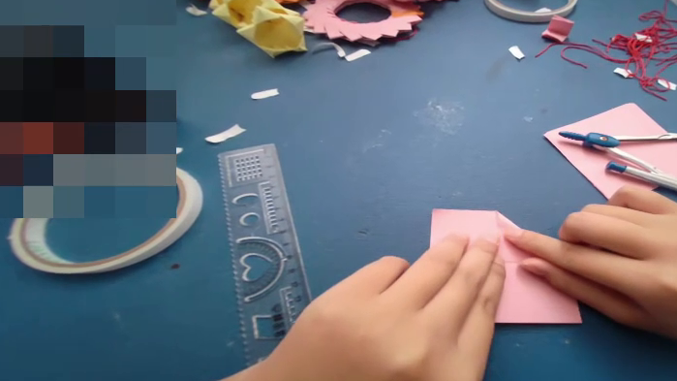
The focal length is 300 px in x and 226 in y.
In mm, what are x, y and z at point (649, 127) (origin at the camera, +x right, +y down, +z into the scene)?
(210, -61, 150)

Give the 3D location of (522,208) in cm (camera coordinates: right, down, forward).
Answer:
(10.8, 1.5, 16.0)

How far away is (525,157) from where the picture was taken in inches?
6.85

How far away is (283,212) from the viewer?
0.21 m

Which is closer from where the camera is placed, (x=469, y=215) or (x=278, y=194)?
(x=469, y=215)

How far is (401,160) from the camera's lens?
202 mm

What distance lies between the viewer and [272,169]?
227mm

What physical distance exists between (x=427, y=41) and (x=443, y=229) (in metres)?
0.21

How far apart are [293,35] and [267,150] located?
130 mm

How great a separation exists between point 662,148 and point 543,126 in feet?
0.28

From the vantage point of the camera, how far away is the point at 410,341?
0.10 metres

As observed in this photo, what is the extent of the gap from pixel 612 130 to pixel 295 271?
23.3cm

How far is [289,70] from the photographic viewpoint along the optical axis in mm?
271

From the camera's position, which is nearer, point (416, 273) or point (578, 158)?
point (416, 273)

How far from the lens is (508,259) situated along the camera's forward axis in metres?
0.15

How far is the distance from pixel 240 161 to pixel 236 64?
0.12 metres

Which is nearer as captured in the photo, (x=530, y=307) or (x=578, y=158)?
(x=530, y=307)

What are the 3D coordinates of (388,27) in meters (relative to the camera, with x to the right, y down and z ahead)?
(0.041, -0.178, 0.255)

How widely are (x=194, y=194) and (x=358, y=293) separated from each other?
0.14 m

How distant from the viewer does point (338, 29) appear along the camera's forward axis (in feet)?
0.87

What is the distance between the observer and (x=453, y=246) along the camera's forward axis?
140 mm
